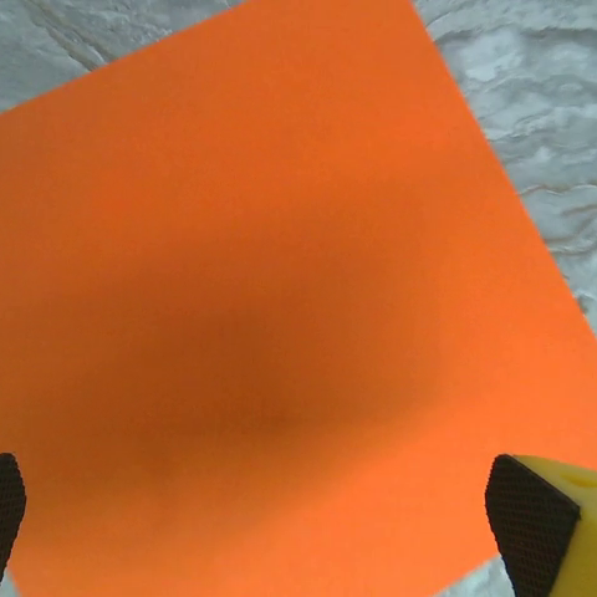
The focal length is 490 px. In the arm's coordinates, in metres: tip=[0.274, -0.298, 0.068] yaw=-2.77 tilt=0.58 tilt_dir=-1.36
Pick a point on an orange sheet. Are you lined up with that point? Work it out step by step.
Orange sheet: at (236, 280)
Spot straight below the gripper: (235, 440)
Error right in the picture ≈ 0.000 m
Error up in the picture ≈ 0.048 m
Picture right, in the arm's axes = (cos(yaw), sin(yaw)) = (cos(-2.77), sin(-2.77)) = (-0.932, -0.363)
Picture up, in the arm's axes = (-sin(yaw), cos(yaw)) = (0.363, -0.932)
Move = error right * picture right + error up * picture up = 0.000 * (-0.932, -0.363) + 0.048 * (0.363, -0.932) = (0.017, -0.045) m
Target = tip + move = (0.274, -0.298) + (0.017, -0.045) = (0.291, -0.343) m
Length of the move = sqrt(0.017^2 + (-0.045)^2) = 0.048 m
Lined up (within 0.02 m)? 0.048 >= 0.02, so no
